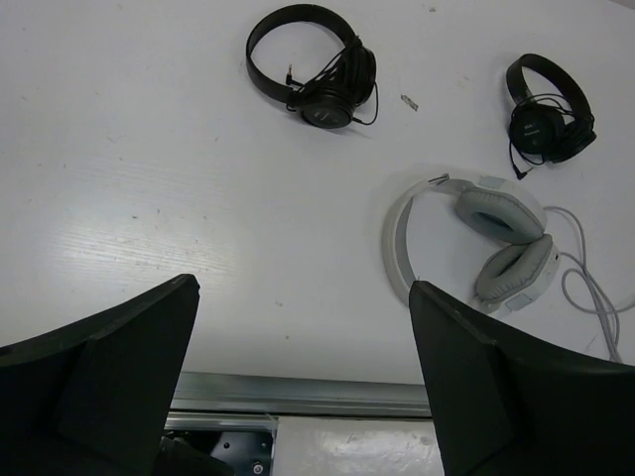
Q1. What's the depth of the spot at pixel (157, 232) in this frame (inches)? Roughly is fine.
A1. ~17 inches.

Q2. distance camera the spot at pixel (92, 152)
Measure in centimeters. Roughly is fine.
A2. ~43 centimeters.

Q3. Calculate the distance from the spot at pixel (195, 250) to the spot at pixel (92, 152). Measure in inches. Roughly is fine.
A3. ~6 inches.

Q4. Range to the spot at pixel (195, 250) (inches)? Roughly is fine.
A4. ~18 inches.

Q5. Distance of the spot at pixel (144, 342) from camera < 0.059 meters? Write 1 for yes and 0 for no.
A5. 0

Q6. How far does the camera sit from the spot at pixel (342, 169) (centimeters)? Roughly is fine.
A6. ~51 centimeters.

